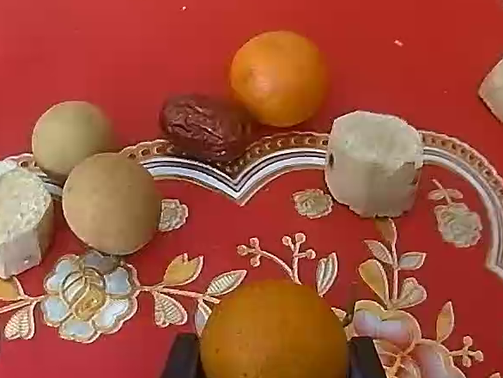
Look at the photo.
**Trimming the image upward from its lower edge, which of the red date near column 213, row 130 or the orange near column 275, row 350 is the first to be trimmed off?**
The orange.

**Would a camera move just long enough to touch the red date near column 213, row 130 be too short to touch the orange near column 275, row 350?**
No.

